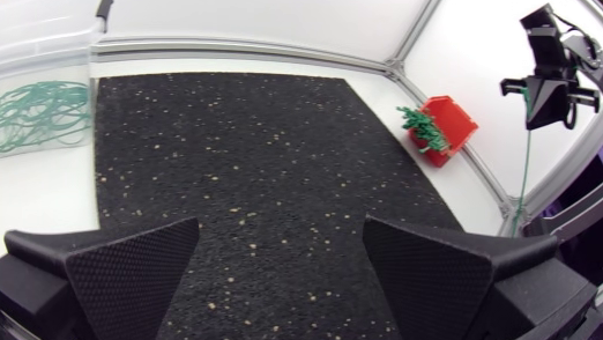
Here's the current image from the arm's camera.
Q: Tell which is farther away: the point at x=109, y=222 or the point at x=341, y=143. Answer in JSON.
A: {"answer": "point at x=341, y=143"}
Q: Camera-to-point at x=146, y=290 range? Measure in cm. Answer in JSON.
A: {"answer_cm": 6.3}
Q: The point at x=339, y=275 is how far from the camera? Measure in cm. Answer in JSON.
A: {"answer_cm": 30.6}
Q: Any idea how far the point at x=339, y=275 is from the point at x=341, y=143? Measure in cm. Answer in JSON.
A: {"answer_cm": 25.6}
